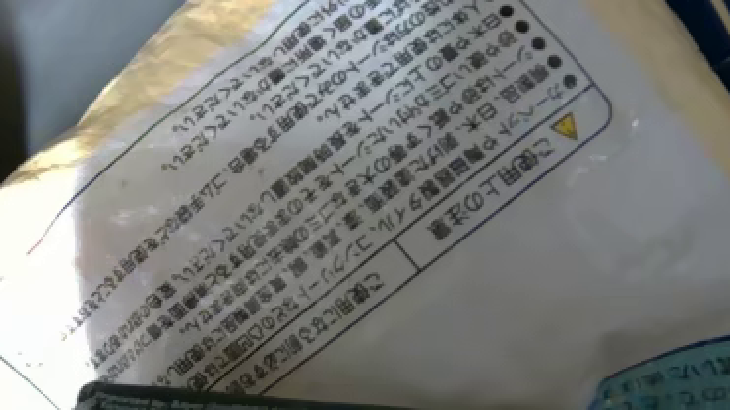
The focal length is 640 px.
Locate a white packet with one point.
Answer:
[486,243]

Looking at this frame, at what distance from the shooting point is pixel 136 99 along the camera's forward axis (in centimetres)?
7.8

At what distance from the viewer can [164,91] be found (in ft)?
0.26

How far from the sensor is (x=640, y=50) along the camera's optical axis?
0.08 m

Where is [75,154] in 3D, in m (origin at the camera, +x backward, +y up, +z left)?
(-0.077, 0.006, 0.036)

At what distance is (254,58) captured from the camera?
0.253 feet

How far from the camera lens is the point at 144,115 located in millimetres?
78

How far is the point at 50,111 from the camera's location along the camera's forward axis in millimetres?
102

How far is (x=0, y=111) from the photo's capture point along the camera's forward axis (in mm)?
102

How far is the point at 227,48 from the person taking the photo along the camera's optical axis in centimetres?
7.8
